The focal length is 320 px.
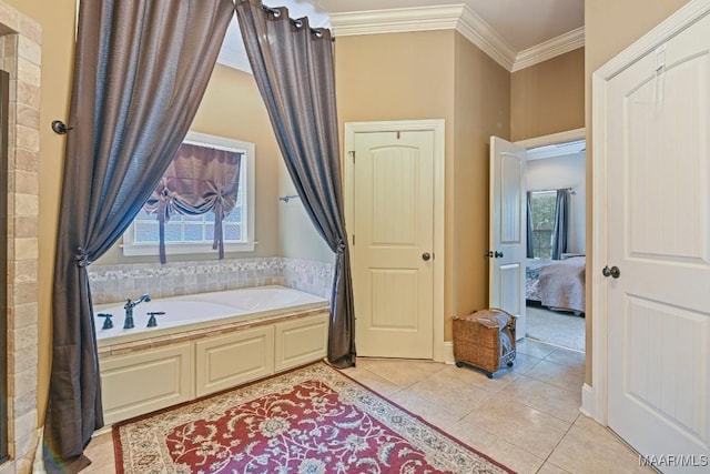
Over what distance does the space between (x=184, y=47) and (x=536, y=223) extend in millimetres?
7266

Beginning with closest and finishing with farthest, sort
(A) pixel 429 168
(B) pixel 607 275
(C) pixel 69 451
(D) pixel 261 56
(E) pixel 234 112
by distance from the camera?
(C) pixel 69 451
(B) pixel 607 275
(D) pixel 261 56
(A) pixel 429 168
(E) pixel 234 112

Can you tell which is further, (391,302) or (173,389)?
(391,302)

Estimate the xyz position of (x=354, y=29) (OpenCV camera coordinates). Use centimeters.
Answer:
(0, -182, 284)

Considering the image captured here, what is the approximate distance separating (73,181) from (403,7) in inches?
105

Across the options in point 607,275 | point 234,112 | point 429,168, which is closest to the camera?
point 607,275

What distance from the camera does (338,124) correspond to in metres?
2.87

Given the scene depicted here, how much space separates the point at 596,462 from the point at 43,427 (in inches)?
106

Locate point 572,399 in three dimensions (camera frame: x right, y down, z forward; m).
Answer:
(1.46, 1.09, 2.17)

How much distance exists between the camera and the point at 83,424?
1.63m

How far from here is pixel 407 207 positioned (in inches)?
112

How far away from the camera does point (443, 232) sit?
2.79 metres

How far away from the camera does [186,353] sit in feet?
6.82

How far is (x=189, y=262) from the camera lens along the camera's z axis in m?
3.21

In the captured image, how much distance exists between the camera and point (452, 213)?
2.80 metres

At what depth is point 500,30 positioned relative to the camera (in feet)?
9.84

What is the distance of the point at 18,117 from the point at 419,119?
2.53 meters

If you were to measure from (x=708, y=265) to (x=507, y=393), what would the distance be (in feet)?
4.60

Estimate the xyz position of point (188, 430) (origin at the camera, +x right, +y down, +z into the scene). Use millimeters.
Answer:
(-943, 1090, 1830)

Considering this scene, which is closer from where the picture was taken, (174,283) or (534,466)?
(534,466)

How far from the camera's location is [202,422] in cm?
191

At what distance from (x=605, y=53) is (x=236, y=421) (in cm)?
308
